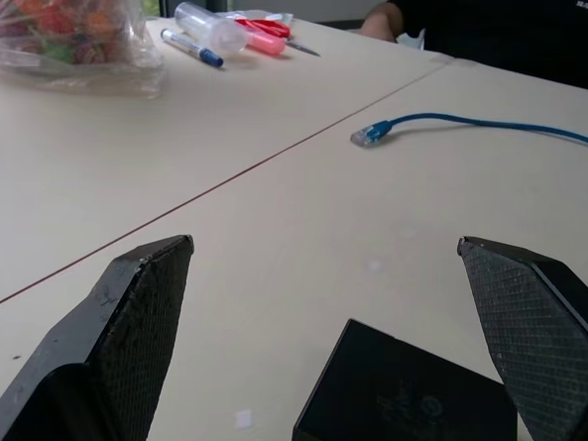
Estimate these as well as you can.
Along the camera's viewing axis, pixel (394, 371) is 0.117m out.
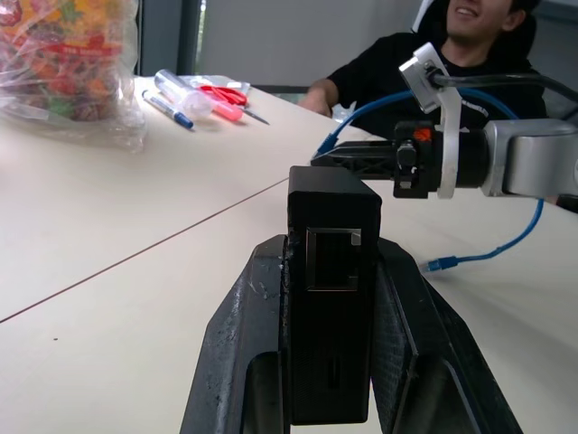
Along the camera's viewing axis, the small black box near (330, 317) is 0.078m out.
